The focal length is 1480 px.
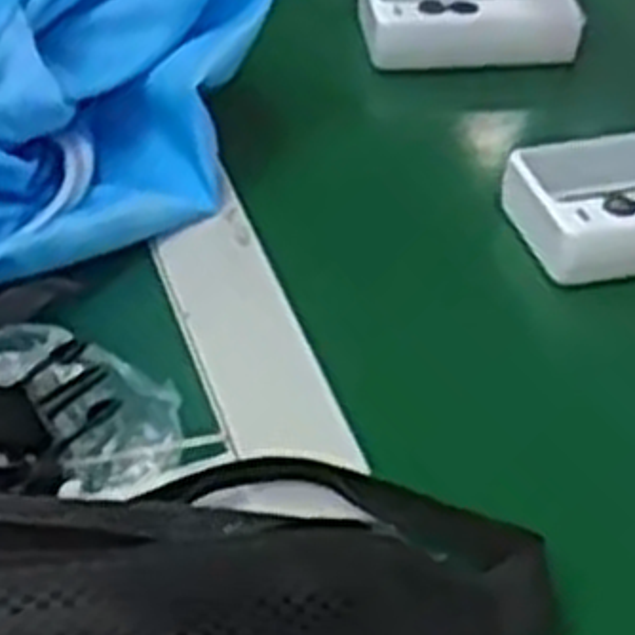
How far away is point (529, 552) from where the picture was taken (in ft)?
1.42

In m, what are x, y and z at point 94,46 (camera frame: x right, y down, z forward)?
(-0.090, -0.109, 0.602)

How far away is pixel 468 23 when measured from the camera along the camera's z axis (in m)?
0.69

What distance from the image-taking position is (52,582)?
0.34 metres

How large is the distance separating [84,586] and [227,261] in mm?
243

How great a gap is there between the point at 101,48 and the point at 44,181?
0.07 metres

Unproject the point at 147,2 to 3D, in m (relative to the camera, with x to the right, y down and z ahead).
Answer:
(-0.069, -0.127, 0.606)

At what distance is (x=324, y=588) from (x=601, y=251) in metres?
0.25

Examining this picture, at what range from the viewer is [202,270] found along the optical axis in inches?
22.15

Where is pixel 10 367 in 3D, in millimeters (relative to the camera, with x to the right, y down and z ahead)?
(-96, 16, 458)

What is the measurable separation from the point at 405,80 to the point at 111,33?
163 mm

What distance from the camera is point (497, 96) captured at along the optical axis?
0.72 meters

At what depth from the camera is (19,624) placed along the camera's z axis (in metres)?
0.34

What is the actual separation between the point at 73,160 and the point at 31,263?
2.56 inches

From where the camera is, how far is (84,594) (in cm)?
34.1

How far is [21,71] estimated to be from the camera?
55.7 cm

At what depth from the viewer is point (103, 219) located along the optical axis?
556 millimetres

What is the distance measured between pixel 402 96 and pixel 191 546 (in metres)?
0.40
